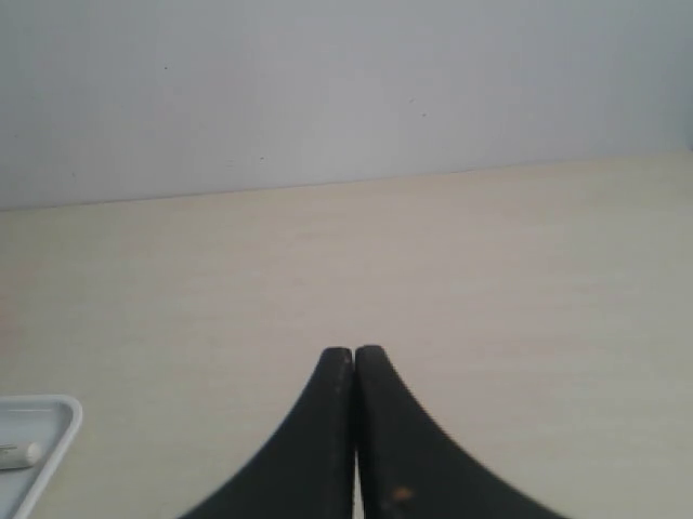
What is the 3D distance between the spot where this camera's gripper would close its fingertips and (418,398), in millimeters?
263

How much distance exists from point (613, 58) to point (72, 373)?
0.648 meters

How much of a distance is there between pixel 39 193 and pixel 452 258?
0.562 metres

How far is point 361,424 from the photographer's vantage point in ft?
0.311

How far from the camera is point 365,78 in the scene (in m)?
0.645

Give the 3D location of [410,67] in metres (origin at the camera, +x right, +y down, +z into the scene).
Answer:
(0.079, -0.204, 0.638)

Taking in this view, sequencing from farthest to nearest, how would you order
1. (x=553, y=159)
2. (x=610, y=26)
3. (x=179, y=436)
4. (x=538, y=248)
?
(x=553, y=159) > (x=610, y=26) > (x=538, y=248) > (x=179, y=436)

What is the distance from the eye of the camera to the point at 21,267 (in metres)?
0.555

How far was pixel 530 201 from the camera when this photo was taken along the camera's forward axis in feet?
2.006

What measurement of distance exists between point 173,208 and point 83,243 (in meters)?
0.111

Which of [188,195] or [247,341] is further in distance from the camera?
[188,195]

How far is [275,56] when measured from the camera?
0.634m

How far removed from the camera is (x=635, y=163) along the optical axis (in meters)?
0.683

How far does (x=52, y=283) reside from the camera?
523 millimetres

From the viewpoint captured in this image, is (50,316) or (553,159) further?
(553,159)

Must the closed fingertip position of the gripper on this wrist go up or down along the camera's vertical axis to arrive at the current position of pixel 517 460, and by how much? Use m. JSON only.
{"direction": "down", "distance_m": 0.098}

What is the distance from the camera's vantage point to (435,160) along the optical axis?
69.5cm

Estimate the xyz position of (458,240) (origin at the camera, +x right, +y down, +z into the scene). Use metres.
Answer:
(0.117, 0.002, 0.548)

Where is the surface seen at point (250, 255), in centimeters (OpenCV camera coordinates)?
(-9.6, 1.8, 54.5)

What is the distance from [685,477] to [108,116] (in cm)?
67.7

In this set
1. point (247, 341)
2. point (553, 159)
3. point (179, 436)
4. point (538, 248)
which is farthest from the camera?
point (553, 159)

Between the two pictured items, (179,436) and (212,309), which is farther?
(212,309)

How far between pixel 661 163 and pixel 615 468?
49.5 cm

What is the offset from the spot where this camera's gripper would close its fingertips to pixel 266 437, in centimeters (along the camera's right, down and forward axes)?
(-5.2, 9.5, 22.7)

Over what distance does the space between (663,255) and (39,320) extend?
565mm

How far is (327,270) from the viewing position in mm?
513

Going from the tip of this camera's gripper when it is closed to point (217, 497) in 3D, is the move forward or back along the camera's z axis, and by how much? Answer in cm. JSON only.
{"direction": "back", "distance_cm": 5.4}
